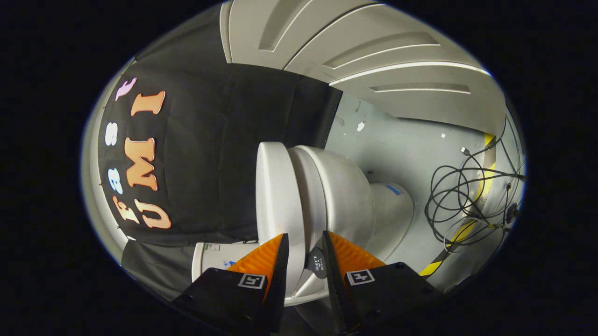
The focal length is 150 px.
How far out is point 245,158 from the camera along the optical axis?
85.5 cm

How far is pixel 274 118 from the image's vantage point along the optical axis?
79.6cm

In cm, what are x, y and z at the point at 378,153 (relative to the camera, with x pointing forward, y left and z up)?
(44.4, -23.7, 7.8)

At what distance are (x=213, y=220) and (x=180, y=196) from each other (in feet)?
1.136

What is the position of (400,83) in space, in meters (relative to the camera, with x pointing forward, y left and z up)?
(0.155, -0.145, 0.157)

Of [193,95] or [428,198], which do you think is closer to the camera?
[428,198]

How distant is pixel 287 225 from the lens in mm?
130

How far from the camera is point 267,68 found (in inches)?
24.99

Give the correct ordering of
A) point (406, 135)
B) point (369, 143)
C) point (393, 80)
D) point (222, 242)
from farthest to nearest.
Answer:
point (222, 242), point (369, 143), point (406, 135), point (393, 80)

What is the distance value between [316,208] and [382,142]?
15.64 inches

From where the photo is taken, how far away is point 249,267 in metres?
0.076

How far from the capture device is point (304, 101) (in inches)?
31.40

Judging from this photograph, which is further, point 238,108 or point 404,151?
point 238,108

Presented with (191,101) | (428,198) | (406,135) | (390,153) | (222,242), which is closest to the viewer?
(428,198)

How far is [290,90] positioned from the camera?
74.0 cm

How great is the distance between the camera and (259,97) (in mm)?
708

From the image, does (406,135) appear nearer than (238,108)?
Yes

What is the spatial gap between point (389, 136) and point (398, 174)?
0.455ft

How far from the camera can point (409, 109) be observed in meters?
0.242

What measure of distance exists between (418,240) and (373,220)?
0.254 m

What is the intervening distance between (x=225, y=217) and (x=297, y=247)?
1098 millimetres

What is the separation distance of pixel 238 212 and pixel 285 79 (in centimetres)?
106.9

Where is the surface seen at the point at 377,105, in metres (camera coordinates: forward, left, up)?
(0.305, -0.179, 0.192)
